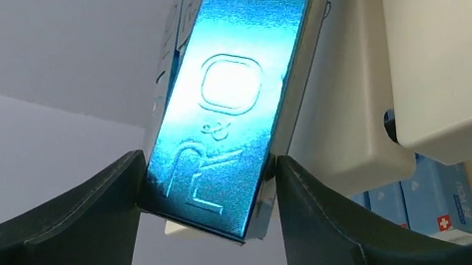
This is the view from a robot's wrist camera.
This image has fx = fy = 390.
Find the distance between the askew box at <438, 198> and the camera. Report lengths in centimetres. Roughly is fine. about 29 cm
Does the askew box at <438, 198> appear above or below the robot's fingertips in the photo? below
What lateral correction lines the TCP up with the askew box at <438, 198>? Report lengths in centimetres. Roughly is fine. 17 cm to the right
